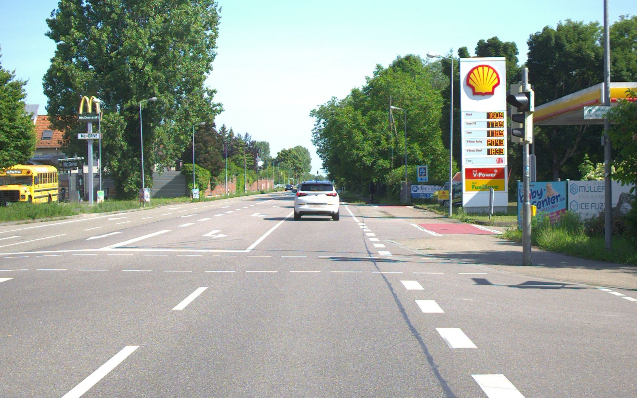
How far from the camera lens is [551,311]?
1351 centimetres

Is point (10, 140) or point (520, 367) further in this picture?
point (10, 140)

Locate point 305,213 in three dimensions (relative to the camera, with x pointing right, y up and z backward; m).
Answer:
(-0.45, -0.74, -45.19)

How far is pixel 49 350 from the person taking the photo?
1028 centimetres

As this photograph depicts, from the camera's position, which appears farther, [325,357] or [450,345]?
[450,345]

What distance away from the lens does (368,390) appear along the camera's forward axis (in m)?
8.25

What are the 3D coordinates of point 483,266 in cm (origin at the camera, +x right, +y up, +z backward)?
(310, -131, -2114)

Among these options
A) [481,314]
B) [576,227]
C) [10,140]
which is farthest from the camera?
[10,140]

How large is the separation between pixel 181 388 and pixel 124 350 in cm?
197

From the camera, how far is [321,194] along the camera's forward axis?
146 ft

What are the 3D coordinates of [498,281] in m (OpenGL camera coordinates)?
(2.86, -1.35, -17.84)

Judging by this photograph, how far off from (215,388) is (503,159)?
4366 centimetres

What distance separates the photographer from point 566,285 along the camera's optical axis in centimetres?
1708

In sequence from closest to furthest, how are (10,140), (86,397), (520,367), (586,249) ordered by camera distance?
(86,397) → (520,367) → (586,249) → (10,140)

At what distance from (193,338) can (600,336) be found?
4015 mm

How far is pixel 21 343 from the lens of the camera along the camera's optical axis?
10725mm

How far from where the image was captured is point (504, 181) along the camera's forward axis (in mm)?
51018

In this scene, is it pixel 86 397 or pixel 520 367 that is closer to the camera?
pixel 86 397

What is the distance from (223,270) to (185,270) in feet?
2.18

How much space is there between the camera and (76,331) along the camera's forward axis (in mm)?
11595

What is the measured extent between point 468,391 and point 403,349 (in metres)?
2.10

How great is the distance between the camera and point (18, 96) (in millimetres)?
56707

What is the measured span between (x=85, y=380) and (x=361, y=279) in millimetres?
9476
